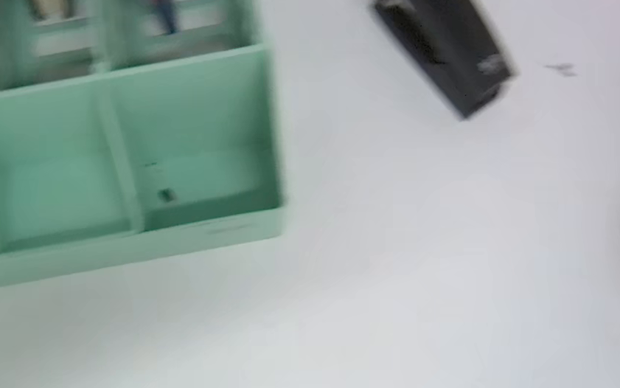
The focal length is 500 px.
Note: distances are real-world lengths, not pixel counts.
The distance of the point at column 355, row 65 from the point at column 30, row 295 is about 25.5 centimetres.
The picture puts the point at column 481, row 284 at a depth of 30.8 centimetres.
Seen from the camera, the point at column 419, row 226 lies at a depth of 31.9 centimetres.
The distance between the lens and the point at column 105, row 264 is 28.4 centimetres.
